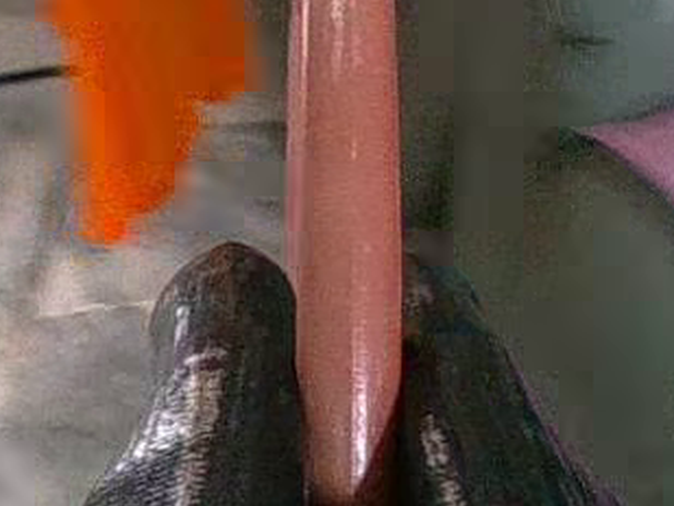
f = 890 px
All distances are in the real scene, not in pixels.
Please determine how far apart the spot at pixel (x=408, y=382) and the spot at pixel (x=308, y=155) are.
Roughly 2.2 cm.
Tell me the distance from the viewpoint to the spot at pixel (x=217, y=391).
The camera is 6.6 cm from the spot at pixel (x=217, y=391).
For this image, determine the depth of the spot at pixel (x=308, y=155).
Close to 7.9 cm.
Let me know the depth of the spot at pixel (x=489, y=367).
Looks like 7.1 cm.
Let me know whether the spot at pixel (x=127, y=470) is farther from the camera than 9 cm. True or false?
False.
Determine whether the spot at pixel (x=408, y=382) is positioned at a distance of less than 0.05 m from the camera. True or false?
False.
